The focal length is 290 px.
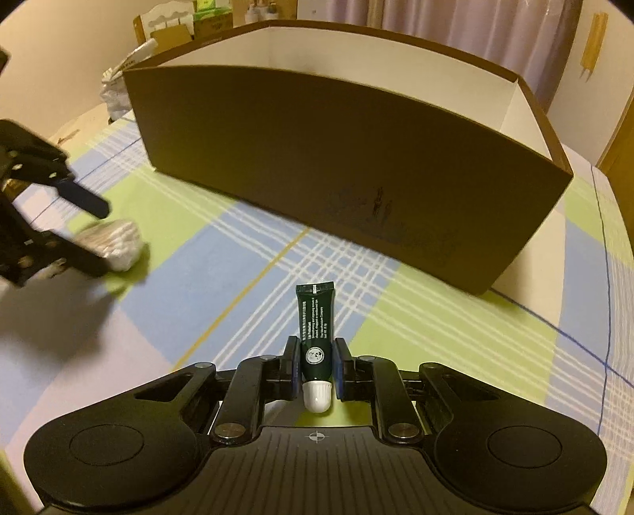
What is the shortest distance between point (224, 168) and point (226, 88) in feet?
0.245

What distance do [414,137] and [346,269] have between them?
0.104 metres

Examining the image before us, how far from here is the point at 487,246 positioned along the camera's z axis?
0.160 meters

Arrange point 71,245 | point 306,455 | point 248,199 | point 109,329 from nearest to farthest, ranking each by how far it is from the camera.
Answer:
point 306,455 → point 71,245 → point 109,329 → point 248,199

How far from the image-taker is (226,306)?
187 millimetres

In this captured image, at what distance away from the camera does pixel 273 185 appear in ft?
0.697

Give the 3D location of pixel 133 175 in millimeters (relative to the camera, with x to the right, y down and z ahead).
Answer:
(-202, -109, 270)

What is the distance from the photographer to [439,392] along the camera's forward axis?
7.2 cm

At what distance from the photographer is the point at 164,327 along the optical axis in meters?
0.175

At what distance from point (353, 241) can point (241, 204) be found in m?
0.101

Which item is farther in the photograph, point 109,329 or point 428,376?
point 109,329

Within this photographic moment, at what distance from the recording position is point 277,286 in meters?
0.198

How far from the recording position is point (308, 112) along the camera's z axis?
0.494 ft

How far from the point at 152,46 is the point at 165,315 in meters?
1.170

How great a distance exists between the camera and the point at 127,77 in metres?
0.178

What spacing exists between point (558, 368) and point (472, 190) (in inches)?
6.15

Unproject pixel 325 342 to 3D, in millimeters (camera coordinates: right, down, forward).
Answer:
(4, 32, 138)

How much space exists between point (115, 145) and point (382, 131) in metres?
0.372

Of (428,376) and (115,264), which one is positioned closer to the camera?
(428,376)

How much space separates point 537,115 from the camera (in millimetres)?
159

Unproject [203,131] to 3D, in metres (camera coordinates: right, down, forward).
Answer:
(-0.087, -0.110, 0.198)

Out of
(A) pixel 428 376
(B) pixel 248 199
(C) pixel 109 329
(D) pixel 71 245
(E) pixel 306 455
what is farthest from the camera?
(B) pixel 248 199

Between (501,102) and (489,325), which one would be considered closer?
(489,325)
